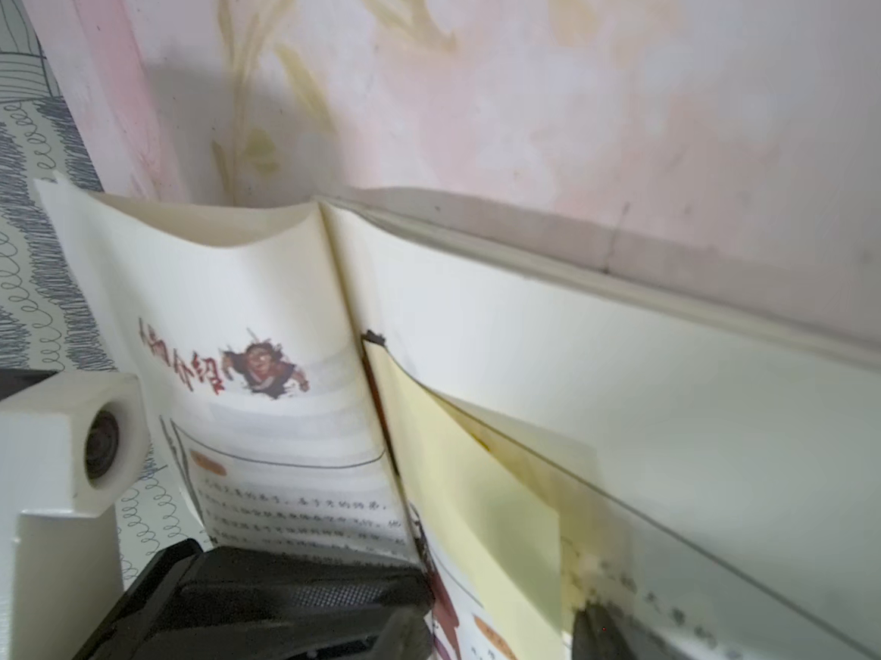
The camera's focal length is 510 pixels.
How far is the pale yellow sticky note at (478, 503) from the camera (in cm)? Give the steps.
True span ≈ 7.9 cm
Edge pixels: (366, 345), (561, 621)
Span in the image = √((561 - 366)² + (621 - 345)²) = 338 px
Distance from the camera = focal length · true span / span in the image = 510 · 7.9 / 338 = 11.9 cm
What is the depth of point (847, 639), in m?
0.066
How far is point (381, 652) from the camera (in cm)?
8.1
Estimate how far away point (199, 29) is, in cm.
15.3
